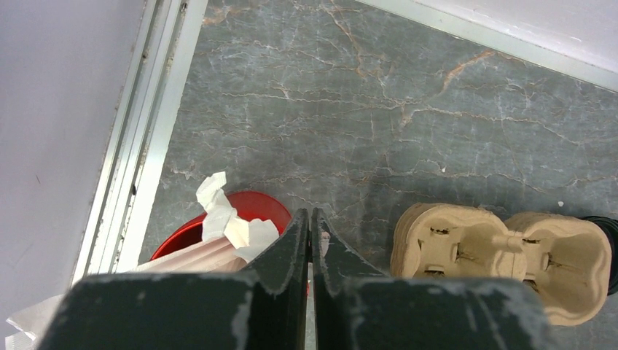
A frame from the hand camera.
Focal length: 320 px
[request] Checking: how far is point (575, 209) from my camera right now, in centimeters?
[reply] 38.5 cm
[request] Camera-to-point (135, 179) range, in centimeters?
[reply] 35.6 cm
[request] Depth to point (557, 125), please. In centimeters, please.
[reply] 37.7 cm
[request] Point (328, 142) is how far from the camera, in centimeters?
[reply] 35.2 cm
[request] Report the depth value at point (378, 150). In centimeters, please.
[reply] 35.8 cm
